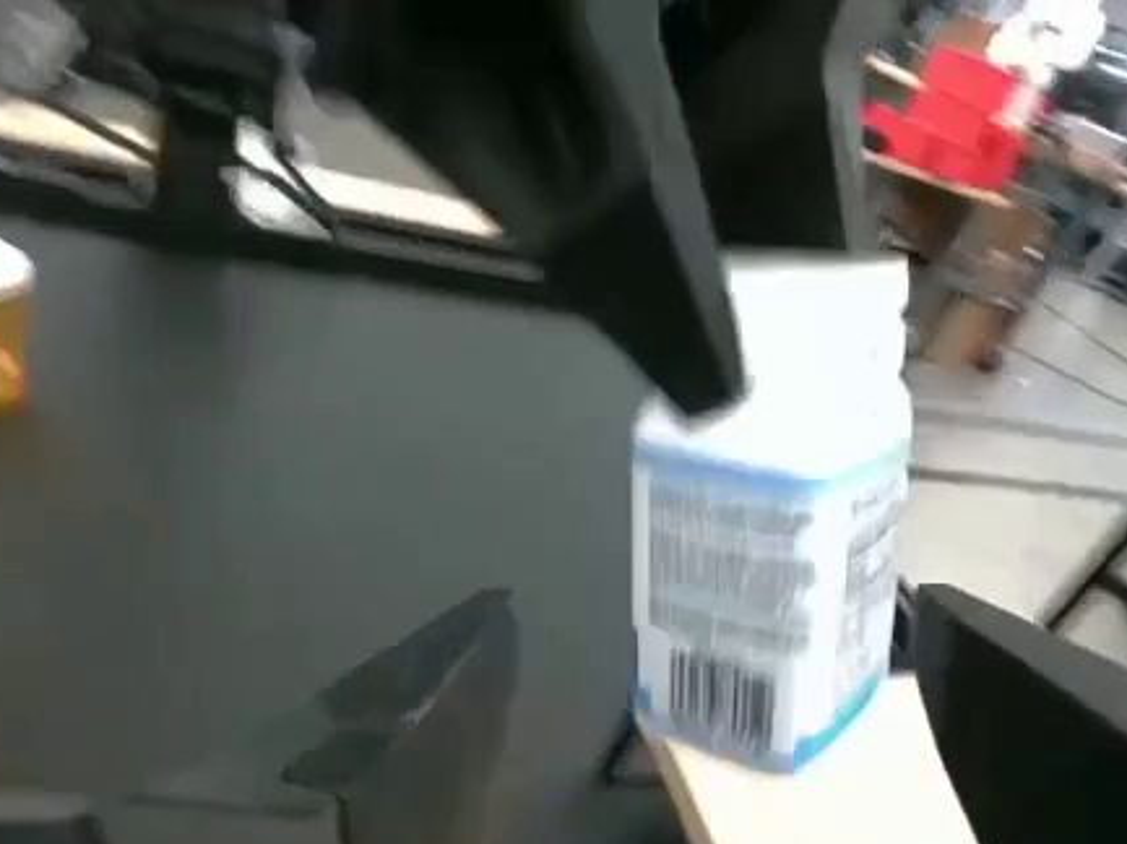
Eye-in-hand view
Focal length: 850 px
Q: If the white bottle near <769, 483> were knocked straight sideways toward the closer of the photo's left and right edges, which edge would it head for, left or right?
A: right
Q: After mirroring the image left-to-right, is the white bottle near <769, 483> on the right or left side?
A: left
